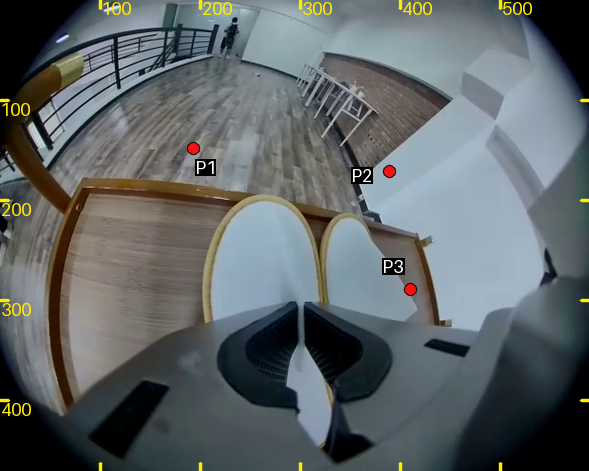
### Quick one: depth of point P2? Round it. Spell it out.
One hundred thirteen centimetres

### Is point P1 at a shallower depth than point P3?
No

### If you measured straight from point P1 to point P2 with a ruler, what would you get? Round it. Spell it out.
One hundred seventy-two centimetres

